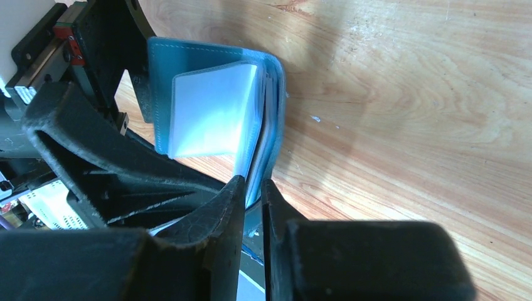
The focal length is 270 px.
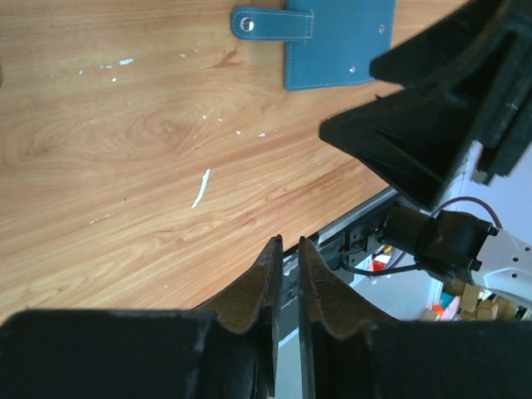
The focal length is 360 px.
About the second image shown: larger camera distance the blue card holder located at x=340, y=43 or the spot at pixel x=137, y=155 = blue card holder located at x=340, y=43
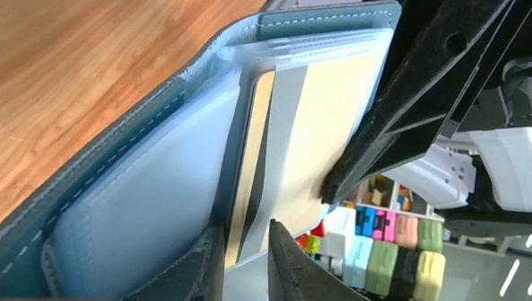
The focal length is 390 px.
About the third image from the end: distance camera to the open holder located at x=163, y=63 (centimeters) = 16.6
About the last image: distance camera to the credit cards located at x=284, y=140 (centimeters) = 12.9
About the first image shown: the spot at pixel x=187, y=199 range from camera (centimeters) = 16.1
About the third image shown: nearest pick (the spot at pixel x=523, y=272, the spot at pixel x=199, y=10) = spot at pixel x=199, y=10
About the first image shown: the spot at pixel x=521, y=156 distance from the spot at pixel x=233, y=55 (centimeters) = 15.2
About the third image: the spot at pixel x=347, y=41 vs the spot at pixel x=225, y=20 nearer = spot at pixel x=347, y=41
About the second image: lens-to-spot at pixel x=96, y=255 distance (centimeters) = 25.3
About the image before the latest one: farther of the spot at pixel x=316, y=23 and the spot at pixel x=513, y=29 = spot at pixel x=316, y=23
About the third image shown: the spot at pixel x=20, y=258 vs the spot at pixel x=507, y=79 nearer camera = spot at pixel x=20, y=258
